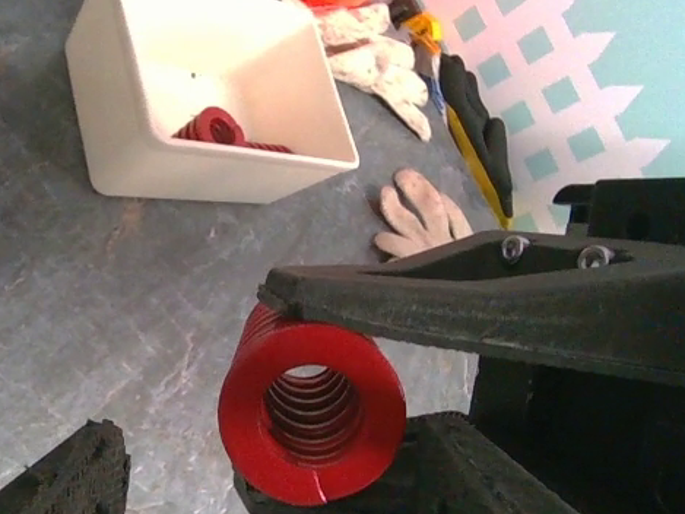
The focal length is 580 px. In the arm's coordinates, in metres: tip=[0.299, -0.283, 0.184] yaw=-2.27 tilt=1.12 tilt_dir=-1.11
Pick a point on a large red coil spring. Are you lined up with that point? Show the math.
Large red coil spring: at (311, 415)
Going straight down, the gripper lands at: (303, 490)
Offset right in the image ≈ 0.005 m
Offset up in the image ≈ 0.014 m
Image right, in the arm's axes = (cos(yaw), sin(yaw)) = (cos(-2.27), sin(-2.27)) = (-0.644, -0.765)
Image up, in the arm's axes = (-sin(yaw), cos(yaw)) = (0.765, -0.644)
Move = offset right · image right + offset up · image up = 0.005 · (-0.644, -0.765) + 0.014 · (0.765, -0.644) = (0.007, -0.013) m
Target = tip + move = (0.299, -0.283) + (0.007, -0.013) = (0.306, -0.296) m
Distance to move = √(0.007² + (-0.013)²) = 0.015 m
Lined up (within 0.02 m)? 0.015 < 0.02, so yes
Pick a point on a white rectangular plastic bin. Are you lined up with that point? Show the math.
White rectangular plastic bin: at (164, 137)
Going straight down, the gripper lands at: (303, 490)
Offset right in the image ≈ 0.005 m, after correcting for the viewing angle (in raw pixels, the point is left of the landing spot)
Offset up in the image ≈ 0.161 m
Image right, in the arm's axes = (cos(yaw), sin(yaw)) = (cos(-2.27), sin(-2.27)) = (-0.644, -0.765)
Image up, in the arm's axes = (-sin(yaw), cos(yaw)) = (0.765, -0.644)
Move = offset right · image right + offset up · image up = 0.005 · (-0.644, -0.765) + 0.161 · (0.765, -0.644) = (0.120, -0.108) m
Target = tip + move = (0.299, -0.283) + (0.120, -0.108) = (0.419, -0.391) m
Distance to move = √(0.120² + (-0.108)²) = 0.161 m
Lined up (within 0.02 m)? 0.161 ≥ 0.02, so no
